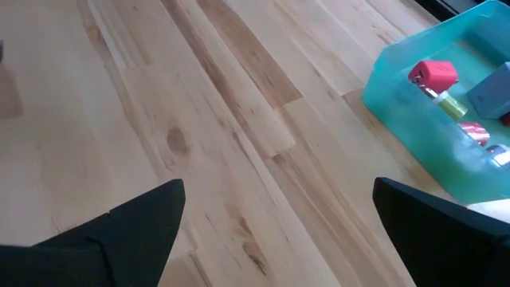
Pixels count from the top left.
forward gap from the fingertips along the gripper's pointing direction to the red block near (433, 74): 22 cm
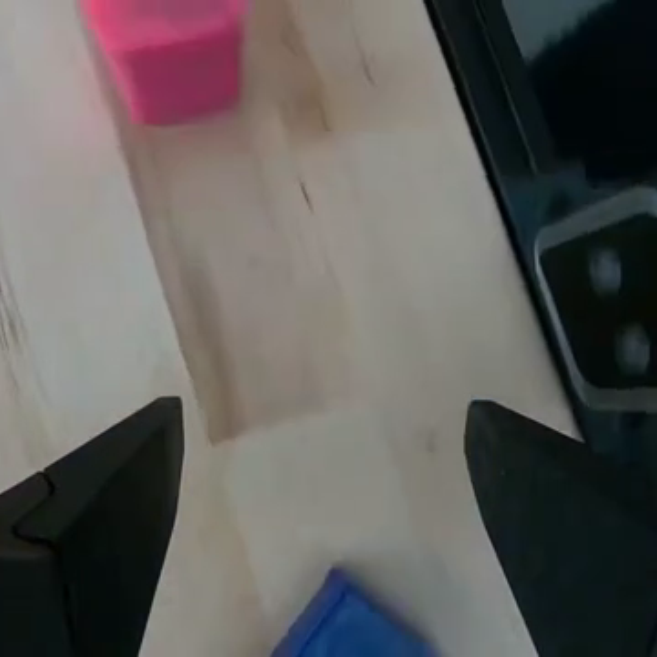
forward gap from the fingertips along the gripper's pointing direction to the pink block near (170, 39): 4 cm
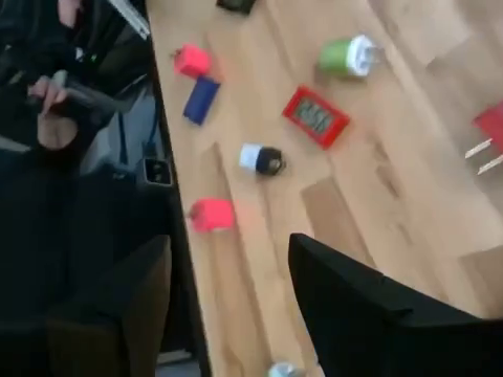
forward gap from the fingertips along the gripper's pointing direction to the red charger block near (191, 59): 41 cm
